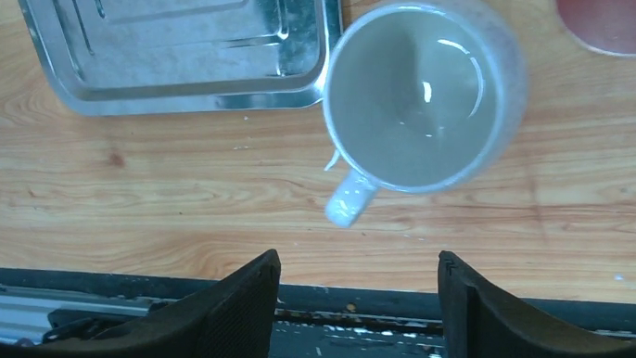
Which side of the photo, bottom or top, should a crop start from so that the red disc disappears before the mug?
top
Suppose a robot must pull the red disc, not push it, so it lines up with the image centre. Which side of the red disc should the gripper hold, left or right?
left
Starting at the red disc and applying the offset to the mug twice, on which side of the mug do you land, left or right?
left
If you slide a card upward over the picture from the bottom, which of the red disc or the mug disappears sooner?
the mug
